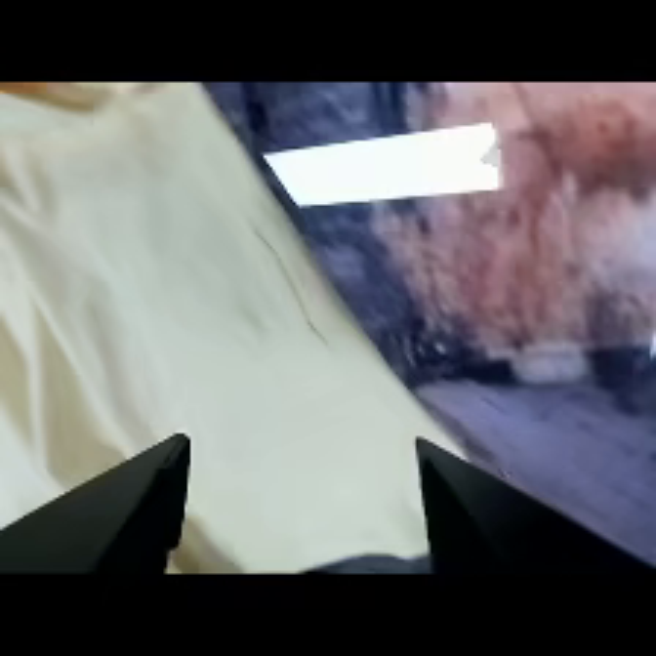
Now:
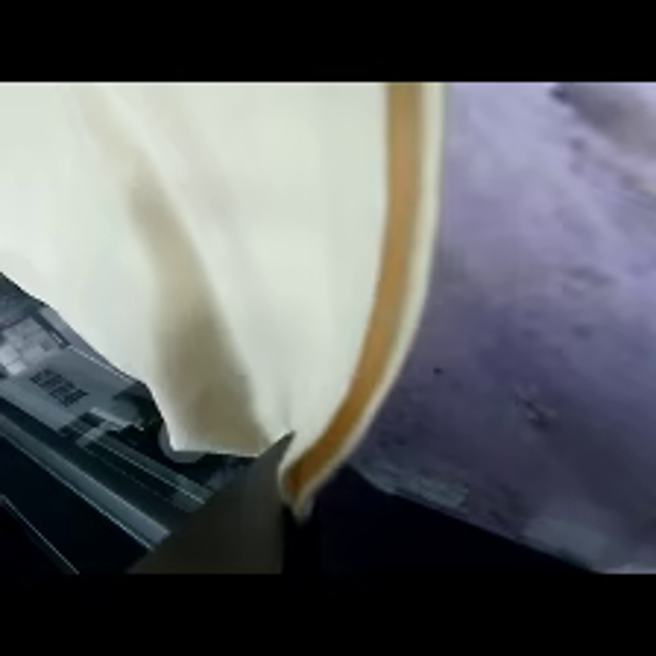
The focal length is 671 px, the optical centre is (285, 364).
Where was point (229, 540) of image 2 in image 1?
on the gripper
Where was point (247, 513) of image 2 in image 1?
on the gripper
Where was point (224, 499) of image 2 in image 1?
on the gripper
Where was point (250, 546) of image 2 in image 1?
on the gripper
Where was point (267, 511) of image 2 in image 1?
on the gripper
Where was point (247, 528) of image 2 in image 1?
on the gripper
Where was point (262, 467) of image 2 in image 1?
on the gripper
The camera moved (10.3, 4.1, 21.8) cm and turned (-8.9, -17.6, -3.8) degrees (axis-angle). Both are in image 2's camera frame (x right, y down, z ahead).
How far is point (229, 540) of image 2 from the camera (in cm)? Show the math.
Match in image 1: it moves with the camera, so can't triangulate
Depth ≈ 10.8 cm
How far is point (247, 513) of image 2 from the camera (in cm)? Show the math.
Match in image 1: it moves with the camera, so can't triangulate
Depth ≈ 11.8 cm
